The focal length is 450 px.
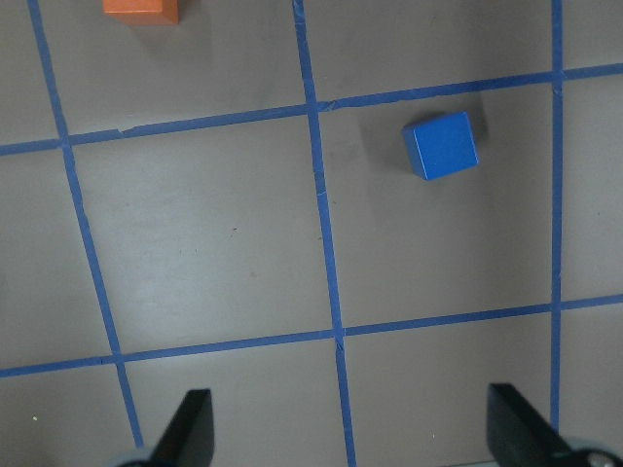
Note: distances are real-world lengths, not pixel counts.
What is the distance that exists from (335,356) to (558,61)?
0.376 metres

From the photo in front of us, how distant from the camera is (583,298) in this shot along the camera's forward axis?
48.8 centimetres

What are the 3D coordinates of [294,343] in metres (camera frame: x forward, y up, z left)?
(0.498, -0.126, 0.025)

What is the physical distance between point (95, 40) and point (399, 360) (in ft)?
1.477

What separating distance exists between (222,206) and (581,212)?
37.1 centimetres

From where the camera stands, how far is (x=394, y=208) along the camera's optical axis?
463 mm

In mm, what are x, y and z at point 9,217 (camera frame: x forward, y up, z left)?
(461, 13, 317)

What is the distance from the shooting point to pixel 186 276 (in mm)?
478

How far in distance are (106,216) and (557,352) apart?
1.675ft

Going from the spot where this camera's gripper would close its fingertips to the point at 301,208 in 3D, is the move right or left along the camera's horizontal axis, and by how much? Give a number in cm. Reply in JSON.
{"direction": "left", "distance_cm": 2.7}

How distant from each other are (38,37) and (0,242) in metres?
0.212

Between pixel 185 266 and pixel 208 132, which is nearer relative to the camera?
pixel 208 132

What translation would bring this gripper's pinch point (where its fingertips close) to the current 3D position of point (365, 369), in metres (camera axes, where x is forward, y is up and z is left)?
(0.347, -0.096, -0.043)

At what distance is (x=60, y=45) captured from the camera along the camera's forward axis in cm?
42.3

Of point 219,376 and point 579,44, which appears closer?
point 579,44

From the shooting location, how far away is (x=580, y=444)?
0.532 meters

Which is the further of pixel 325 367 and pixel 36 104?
pixel 325 367

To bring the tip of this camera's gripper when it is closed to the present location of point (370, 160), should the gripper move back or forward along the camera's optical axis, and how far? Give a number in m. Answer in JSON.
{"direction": "forward", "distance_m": 0.291}

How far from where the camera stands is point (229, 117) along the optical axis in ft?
1.443

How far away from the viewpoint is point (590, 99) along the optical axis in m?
0.438

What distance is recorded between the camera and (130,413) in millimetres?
518

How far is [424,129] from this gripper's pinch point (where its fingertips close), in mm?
292

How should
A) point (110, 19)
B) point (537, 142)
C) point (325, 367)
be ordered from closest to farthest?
point (110, 19) → point (537, 142) → point (325, 367)

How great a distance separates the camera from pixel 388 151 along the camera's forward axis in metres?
0.449

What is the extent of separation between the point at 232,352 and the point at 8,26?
39.0 centimetres

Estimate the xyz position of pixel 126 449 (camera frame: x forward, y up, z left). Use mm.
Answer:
(529, -258, 226)

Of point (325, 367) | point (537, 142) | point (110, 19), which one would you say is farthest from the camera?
point (325, 367)
